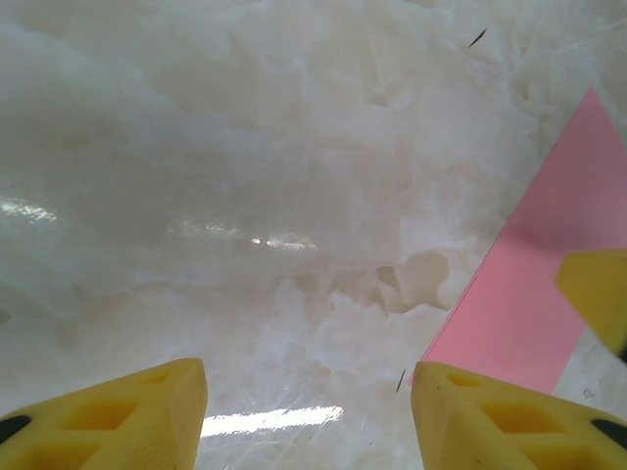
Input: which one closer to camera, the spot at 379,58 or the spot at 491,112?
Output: the spot at 379,58
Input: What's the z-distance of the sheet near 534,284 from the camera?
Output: 203 millimeters
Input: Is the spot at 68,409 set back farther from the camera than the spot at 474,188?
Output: no
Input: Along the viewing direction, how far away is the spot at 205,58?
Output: 120 millimeters
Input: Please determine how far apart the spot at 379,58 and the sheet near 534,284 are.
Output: 143 millimeters
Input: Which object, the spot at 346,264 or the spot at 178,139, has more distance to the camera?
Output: the spot at 346,264
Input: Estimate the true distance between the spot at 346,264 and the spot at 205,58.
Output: 87 millimeters
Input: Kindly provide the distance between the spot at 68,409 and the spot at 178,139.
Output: 80 millimeters
